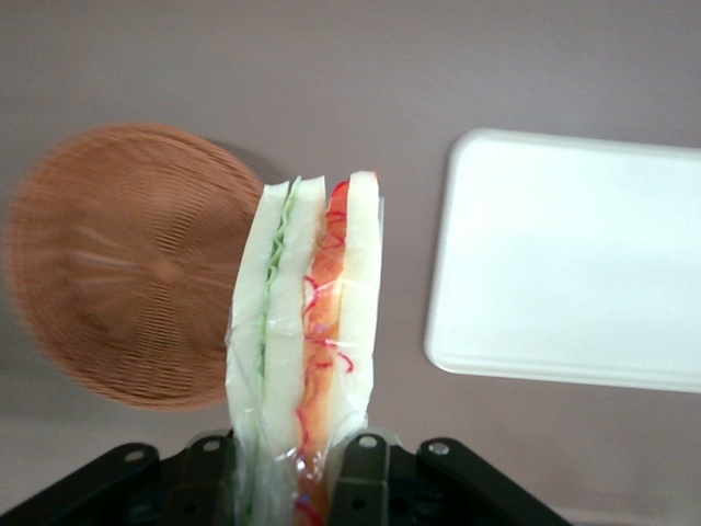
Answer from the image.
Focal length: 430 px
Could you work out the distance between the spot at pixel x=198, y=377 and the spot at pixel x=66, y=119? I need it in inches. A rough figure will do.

12 inches

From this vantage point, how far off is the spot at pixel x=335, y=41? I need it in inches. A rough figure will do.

16 inches

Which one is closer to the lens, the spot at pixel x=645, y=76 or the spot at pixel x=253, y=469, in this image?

the spot at pixel x=253, y=469

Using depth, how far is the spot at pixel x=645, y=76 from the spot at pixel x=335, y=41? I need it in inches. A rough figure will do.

12 inches

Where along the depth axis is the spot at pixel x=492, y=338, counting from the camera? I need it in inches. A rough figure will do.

19 inches

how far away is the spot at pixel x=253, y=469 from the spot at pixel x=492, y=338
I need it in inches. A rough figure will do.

16 inches

